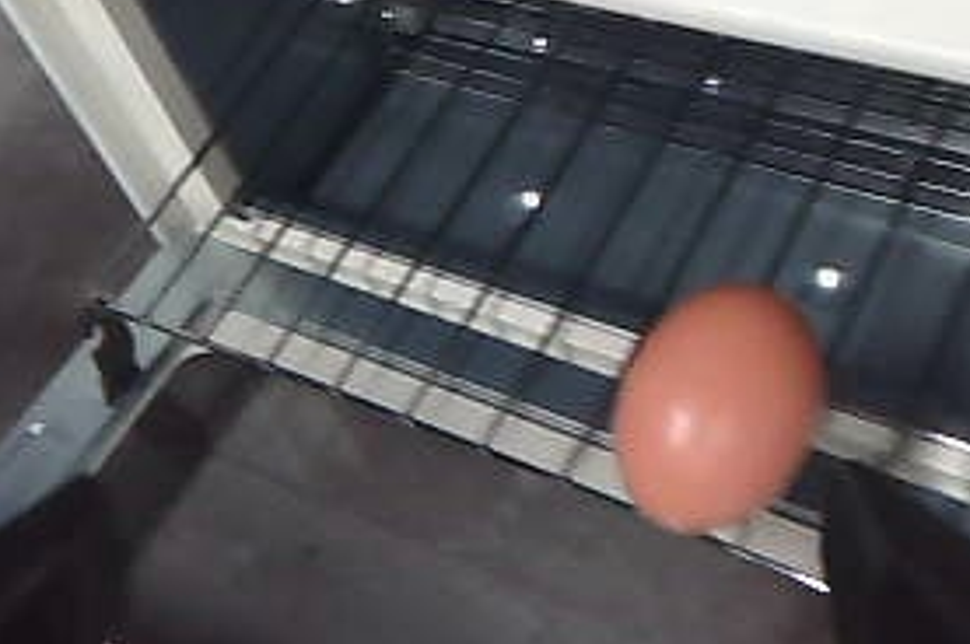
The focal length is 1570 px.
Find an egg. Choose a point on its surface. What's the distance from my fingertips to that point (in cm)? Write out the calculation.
Where the fingertips would meet: at (478, 520), depth ≈ 12.3 cm
Egg: at (723, 393), depth ≈ 36.5 cm
Forward = object depth - fingertip depth = 36.5 - 12.3 = 24.2 cm
Right of the fingertips ≈ 5.8 cm
Down from the fingertips ≈ 2.9 cm
Straight-line distance = √(forward² + right² + down²) = √(24.2² + 5.8² + 2.9²) = 25.1 cm
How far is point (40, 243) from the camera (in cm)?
59.3
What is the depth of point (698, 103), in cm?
52.0
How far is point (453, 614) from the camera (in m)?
0.448
